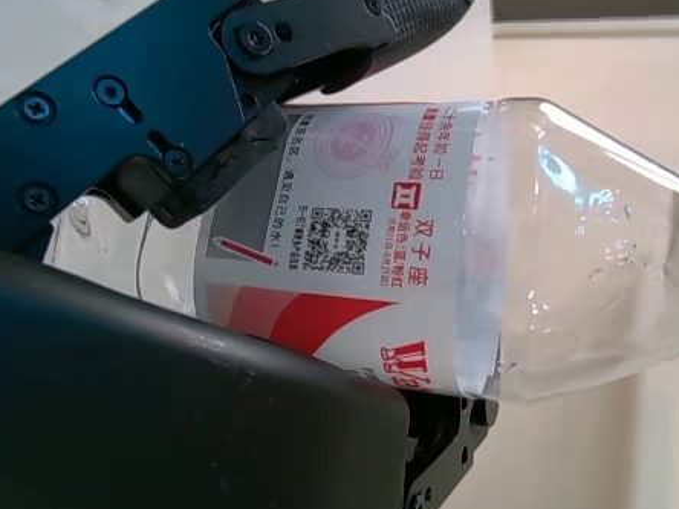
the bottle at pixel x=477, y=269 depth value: 8.7 centimetres.
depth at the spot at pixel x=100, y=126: 7.6 centimetres.
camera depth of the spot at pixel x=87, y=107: 7.5 centimetres.
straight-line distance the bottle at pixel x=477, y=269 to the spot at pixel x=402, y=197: 1.6 centimetres.
